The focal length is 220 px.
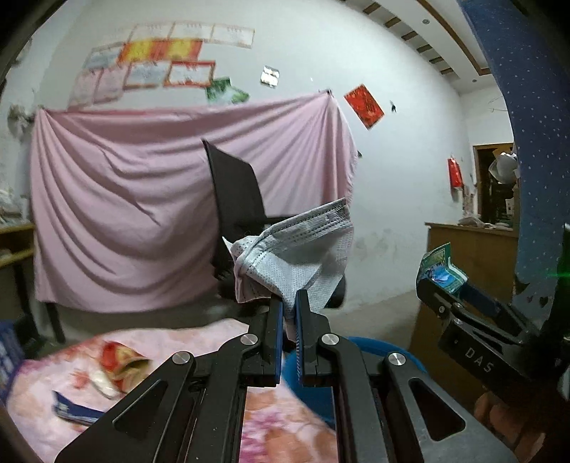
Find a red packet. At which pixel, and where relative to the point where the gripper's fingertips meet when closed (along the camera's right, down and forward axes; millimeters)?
[119, 359], offset (-230, 130, 70)

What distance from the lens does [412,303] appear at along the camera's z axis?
1.657 meters

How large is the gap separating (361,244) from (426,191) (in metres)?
1.110

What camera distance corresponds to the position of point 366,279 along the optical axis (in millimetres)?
1596

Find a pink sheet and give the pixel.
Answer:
[124,199]

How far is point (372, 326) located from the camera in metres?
1.345

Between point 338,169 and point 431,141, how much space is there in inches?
65.49

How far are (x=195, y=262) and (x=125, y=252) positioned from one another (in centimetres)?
37.2

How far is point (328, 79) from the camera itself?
1.279 metres

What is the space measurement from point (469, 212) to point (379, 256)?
92.67 inches

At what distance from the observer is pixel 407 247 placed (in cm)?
179.1

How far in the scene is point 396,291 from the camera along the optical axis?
5.911 ft

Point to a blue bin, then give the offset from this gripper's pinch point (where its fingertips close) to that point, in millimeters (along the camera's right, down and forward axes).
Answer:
(377,347), offset (205, 206, 288)

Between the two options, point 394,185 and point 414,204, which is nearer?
point 394,185

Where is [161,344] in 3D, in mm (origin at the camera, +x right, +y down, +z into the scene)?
(-202, 169, 284)

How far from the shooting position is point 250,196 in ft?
3.099

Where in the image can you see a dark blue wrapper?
(76, 412)

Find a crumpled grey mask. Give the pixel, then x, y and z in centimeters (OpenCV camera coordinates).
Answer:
[296, 255], at (0.6, 1.0, 14.0)

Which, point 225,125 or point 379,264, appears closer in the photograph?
point 225,125

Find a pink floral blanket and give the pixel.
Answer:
(66, 391)

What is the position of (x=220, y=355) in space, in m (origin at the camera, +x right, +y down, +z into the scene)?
(-0.024, 0.041, 0.068)

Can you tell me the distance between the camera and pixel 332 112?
4.011 feet

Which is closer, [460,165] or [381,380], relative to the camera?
[381,380]
